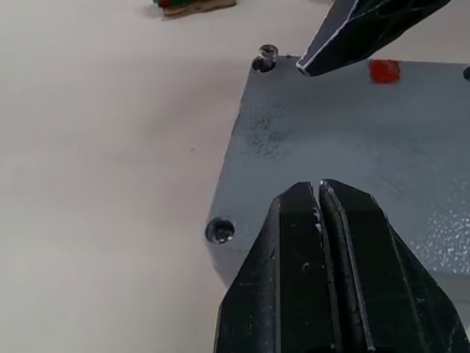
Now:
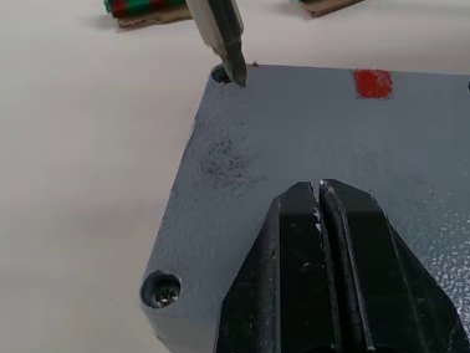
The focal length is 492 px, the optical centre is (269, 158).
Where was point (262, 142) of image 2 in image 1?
[295, 117]
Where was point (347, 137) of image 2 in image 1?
[362, 112]
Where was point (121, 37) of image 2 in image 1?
[167, 25]
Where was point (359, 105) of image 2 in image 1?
[372, 90]
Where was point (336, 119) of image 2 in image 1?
[353, 99]
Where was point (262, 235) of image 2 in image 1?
on the gripper
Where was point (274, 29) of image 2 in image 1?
[302, 16]
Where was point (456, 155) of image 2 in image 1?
[448, 127]
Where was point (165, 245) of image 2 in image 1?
[224, 195]
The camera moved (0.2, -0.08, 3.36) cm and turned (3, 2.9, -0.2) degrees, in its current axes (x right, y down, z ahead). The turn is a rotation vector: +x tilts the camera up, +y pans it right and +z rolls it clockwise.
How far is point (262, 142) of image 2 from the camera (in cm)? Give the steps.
In image 1: (295, 117)
Lens distortion: small
With the camera's turn undone = (295, 117) rotated by (-3, -2.9, 0.2) degrees = (270, 143)
Parallax in x = 270 - 262 = 8 px, too small to triangulate
Depth ≈ 11.8 cm
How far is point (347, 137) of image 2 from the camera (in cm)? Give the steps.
In image 1: (362, 112)
Lens distortion: small
With the camera's turn undone = (362, 112) rotated by (-3, -2.9, 0.2) degrees = (336, 138)
Parallax in x = 336 - 347 = -11 px
Pixels from centre = 336 - 269 = 67 px
Depth = (focal length · move right - pixels from centre · move ahead) / parallax = (492 · 0.2 - 67 · 3.36) / (-11) = (98.4 - 225.12) / (-11) = -126.72 / (-11) = 11.5 cm
